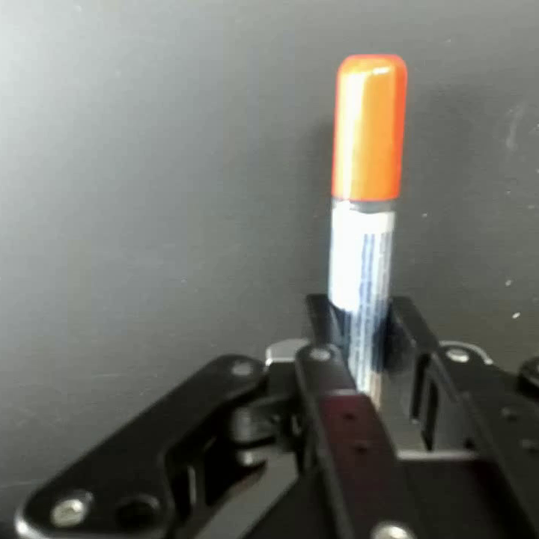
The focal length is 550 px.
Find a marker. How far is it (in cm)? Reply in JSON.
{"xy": [370, 84], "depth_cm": 14.2}
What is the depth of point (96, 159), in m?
0.201
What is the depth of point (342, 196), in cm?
15.4
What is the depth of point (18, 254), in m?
0.214
